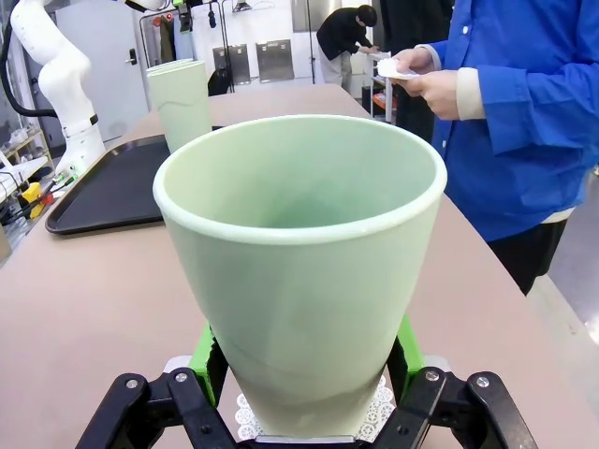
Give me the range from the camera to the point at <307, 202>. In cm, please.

The camera is 13cm from the point at <307, 202>.

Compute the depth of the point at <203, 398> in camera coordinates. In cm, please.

About 9cm.

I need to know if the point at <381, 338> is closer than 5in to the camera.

Yes.

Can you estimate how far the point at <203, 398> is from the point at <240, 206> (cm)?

roughly 7cm

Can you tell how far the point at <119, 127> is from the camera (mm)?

3891mm, roughly.

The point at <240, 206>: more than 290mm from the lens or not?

No.

